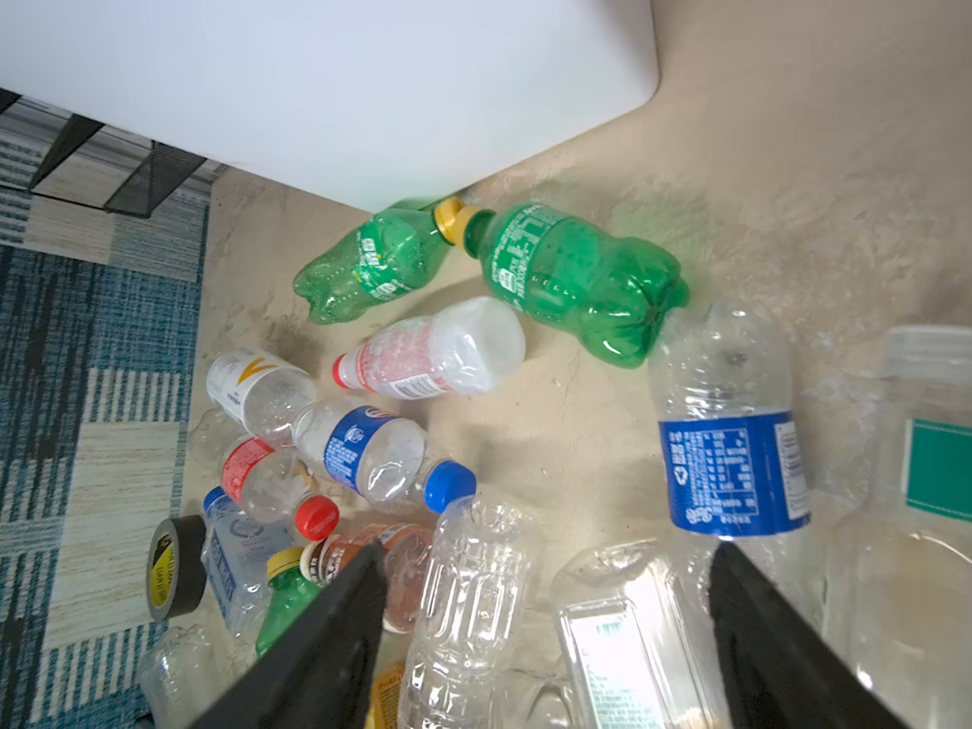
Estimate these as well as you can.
To line the white-and-green label located at (374, 275) up with the gripper, the robot's other arm would have to move it in this image to the right.
In this picture, the white-and-green label located at (374, 275) is positioned, with respect to the green label located at (961, 463), to the left.
the depth move for the green label located at (961, 463) to reach the white-and-green label located at (374, 275), relative to the camera, is farther
The way the green label located at (961, 463) must go, vertically in the frame, to land at the white-and-green label located at (374, 275) is up.
